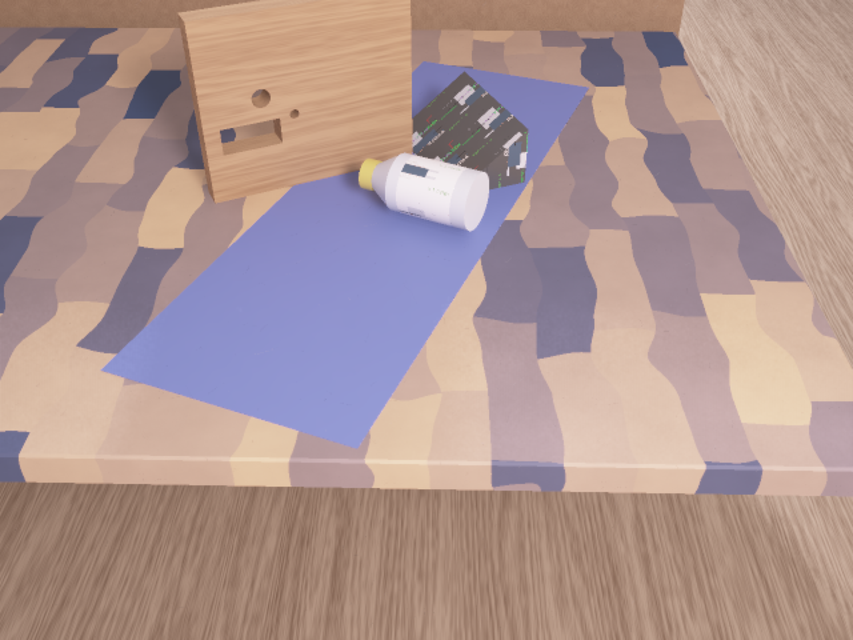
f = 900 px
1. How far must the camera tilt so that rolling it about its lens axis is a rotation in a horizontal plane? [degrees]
52°.
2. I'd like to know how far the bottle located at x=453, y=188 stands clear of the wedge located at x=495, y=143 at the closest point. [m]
0.02 m.
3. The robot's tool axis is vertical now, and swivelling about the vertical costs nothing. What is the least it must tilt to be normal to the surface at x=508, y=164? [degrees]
90°.
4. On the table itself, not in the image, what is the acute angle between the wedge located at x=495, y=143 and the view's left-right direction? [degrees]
68°.
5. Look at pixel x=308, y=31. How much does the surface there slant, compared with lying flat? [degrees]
90°.
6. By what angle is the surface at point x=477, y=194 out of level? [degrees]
90°.
